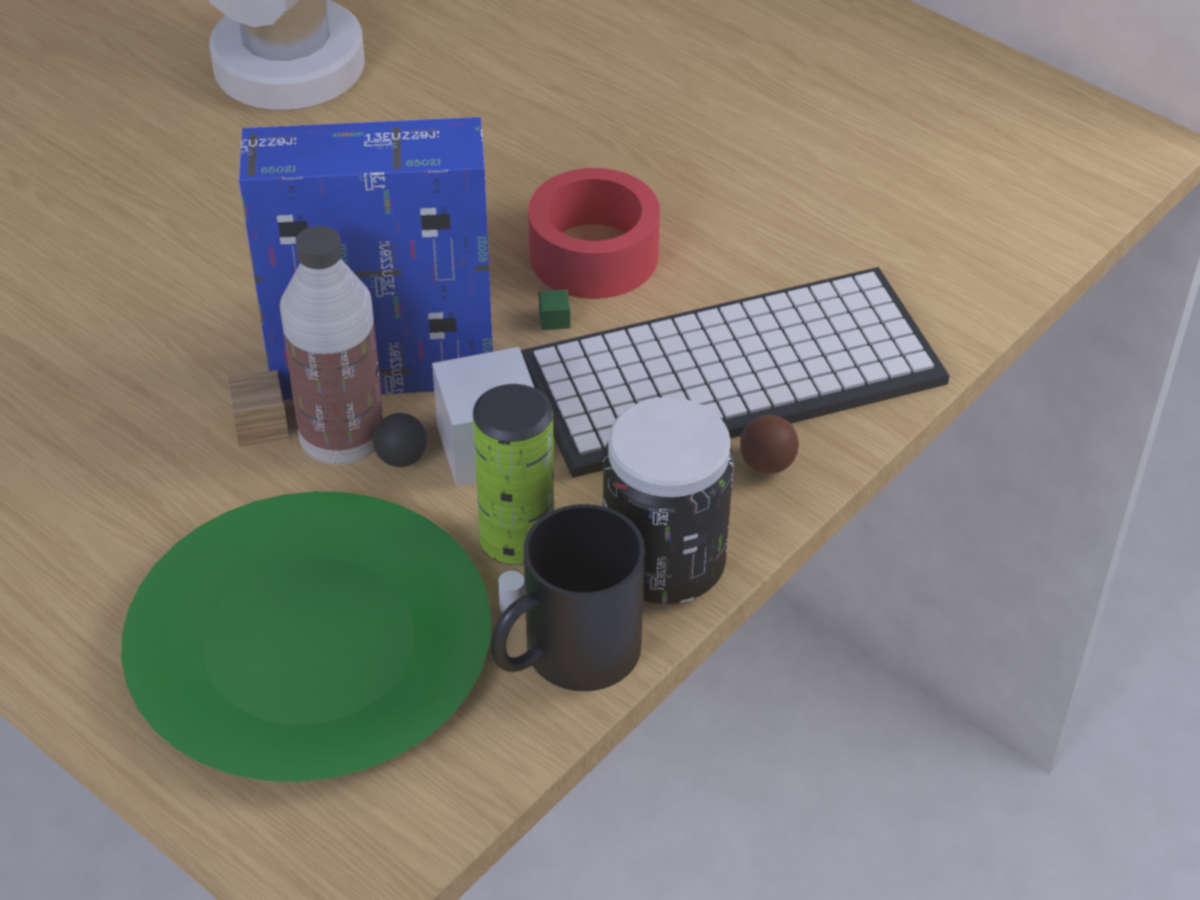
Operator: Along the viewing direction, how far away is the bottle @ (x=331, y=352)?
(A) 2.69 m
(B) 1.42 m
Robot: (B) 1.42 m
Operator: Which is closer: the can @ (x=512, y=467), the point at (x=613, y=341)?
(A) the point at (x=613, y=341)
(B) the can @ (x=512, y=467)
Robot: (B) the can @ (x=512, y=467)
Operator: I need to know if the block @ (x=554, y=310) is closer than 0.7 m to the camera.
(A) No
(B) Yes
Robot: (A) No
